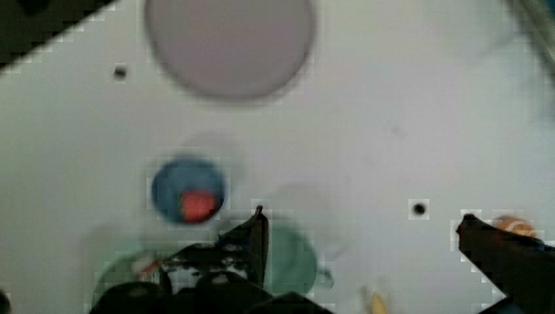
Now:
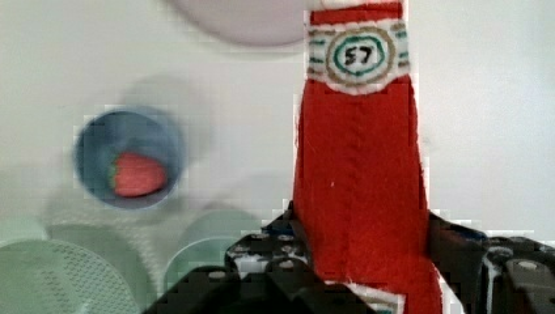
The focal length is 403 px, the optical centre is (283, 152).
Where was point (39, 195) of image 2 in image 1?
[125, 230]
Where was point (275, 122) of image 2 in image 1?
[273, 131]
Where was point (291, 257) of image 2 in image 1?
on the gripper
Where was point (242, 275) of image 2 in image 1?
on the gripper
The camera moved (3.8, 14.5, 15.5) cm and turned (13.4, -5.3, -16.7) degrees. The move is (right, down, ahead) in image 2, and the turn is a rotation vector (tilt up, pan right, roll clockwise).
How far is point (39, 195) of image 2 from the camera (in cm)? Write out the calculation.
Match in image 1: (125, 230)
Lens distortion: small
Corrected for the turn = (125, 230) rotated by (-13.4, 5.3, 16.7) degrees = (128, 282)
Disparity in x = 128 − 39 = 89 px
Pixels from centre = 128 − 283 = -155 px
Depth = (focal length × move right − pixels from centre × move ahead) ÷ disparity = (403 × 3.8 − (-155) × 15.5) ÷ 89 = (1531.4 − (-2402.5)) ÷ 89 = 3933.9 ÷ 89 = 44.2 cm
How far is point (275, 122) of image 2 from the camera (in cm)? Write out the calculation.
Match in image 1: (273, 131)
Lens distortion: small
Corrected for the turn = (273, 131) rotated by (-13.4, 5.3, 16.7) degrees = (303, 228)
Disparity in y = 228 − 122 = 106 px
Pixels from centre = 228 − 152 = 76 px
Depth = (focal length × move down − pixels from centre × move ahead) ÷ disparity = (403 × 14.5 − 76 × 15.5) ÷ 106 = (5843.5 − 1178) ÷ 106 = 4665.5 ÷ 106 = 44.0 cm
